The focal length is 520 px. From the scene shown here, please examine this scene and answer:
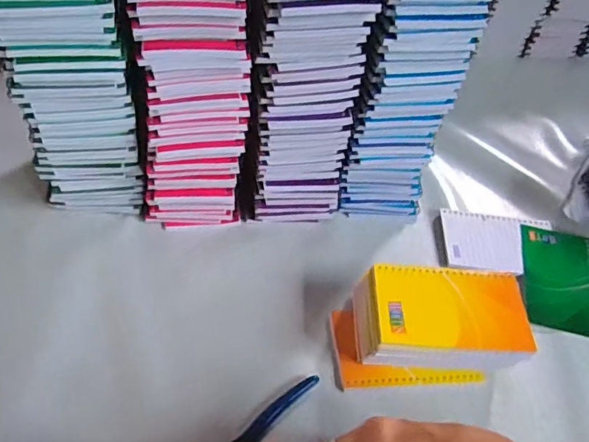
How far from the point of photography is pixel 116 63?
1.341 feet

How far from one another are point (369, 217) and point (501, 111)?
0.349m

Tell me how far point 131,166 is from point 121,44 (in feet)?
0.476

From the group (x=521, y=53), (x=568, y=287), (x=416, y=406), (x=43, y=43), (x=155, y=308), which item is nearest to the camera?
(x=43, y=43)

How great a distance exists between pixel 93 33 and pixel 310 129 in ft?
0.691

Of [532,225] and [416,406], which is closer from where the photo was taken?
[416,406]

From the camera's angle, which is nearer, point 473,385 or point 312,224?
point 473,385

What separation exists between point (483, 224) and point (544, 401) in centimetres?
20.4

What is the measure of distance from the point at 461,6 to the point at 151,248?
0.375 metres

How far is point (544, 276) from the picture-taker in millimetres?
571

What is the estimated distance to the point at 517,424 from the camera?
1.517 ft

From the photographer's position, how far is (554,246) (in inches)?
23.27

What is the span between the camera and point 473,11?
434mm

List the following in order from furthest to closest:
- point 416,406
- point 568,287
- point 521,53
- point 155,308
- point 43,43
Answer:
point 521,53
point 568,287
point 155,308
point 416,406
point 43,43

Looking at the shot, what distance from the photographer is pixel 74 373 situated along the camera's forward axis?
0.451m

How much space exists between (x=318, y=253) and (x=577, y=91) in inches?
22.67

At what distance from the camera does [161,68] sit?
417 mm

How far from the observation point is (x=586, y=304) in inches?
21.63

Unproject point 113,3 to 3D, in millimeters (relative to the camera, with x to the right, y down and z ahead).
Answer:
(-134, -160, 374)

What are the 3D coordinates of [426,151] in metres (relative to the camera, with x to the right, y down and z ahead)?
(0.140, -0.075, 0.555)

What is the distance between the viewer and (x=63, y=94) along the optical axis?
432 mm

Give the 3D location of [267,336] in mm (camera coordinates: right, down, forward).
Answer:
(-26, 109, 497)

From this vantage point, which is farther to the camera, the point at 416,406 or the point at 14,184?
the point at 14,184
